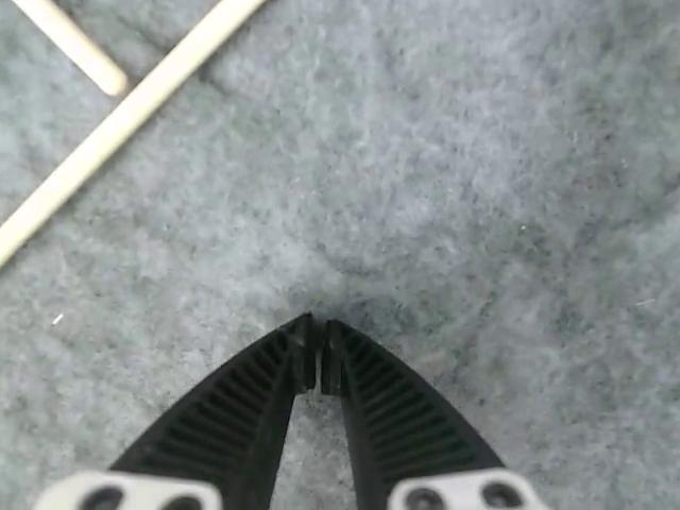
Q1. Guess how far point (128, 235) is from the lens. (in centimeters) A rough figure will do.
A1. about 11 centimeters

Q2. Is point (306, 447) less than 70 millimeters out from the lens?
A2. no

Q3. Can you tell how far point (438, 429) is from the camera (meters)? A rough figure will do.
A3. about 0.09 meters

